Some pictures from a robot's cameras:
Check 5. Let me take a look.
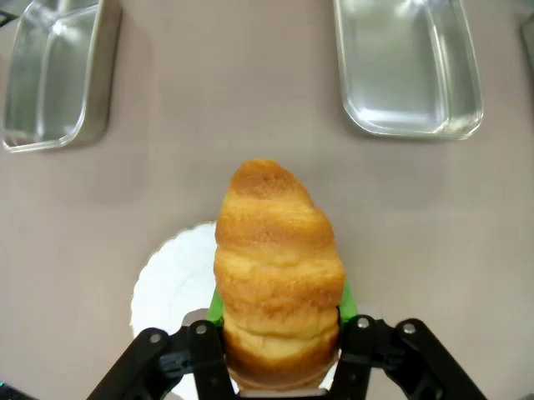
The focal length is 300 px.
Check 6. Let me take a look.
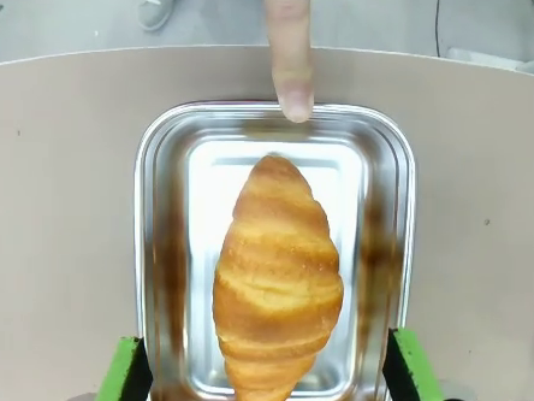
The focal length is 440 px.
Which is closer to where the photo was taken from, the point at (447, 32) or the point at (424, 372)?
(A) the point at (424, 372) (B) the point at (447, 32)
A
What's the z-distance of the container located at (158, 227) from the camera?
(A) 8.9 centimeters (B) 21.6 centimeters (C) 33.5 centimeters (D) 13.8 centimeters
B
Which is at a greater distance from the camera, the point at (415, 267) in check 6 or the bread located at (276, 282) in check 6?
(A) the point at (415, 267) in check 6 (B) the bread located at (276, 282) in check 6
A
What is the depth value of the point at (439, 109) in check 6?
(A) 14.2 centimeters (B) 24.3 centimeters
B
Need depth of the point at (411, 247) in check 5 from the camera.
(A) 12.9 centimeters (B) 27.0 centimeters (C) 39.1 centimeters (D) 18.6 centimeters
B
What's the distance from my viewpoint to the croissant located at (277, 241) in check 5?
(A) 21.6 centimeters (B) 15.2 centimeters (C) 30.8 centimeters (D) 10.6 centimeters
D
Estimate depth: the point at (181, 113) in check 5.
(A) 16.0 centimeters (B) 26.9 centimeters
B
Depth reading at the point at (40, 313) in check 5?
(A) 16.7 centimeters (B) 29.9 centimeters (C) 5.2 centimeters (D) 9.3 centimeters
B
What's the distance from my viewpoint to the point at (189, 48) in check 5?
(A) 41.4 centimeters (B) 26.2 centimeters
B
